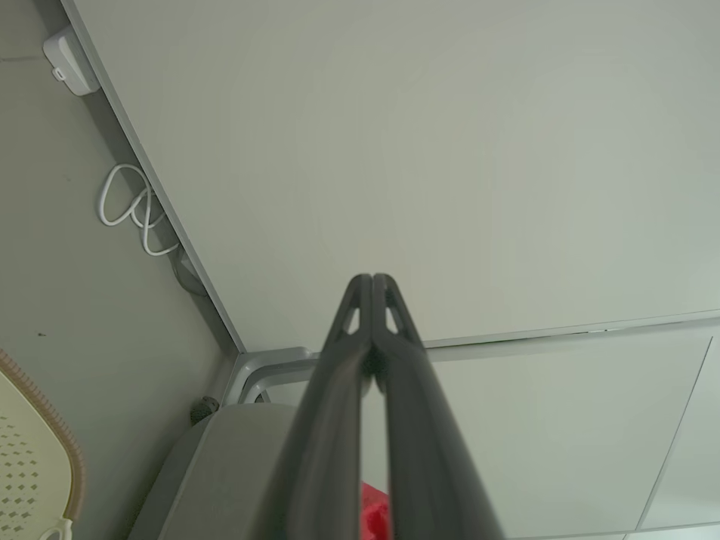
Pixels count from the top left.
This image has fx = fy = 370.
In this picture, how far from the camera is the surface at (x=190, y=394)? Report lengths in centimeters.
About 85.4 centimeters from the camera.
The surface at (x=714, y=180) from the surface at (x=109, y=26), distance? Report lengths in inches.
My estimate is 42.5 inches.
